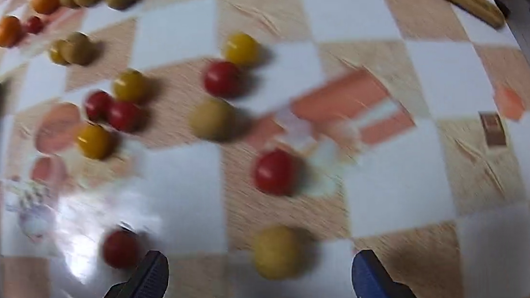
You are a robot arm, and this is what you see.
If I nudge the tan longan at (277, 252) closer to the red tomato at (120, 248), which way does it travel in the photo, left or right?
left
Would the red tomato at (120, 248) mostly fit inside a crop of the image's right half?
no
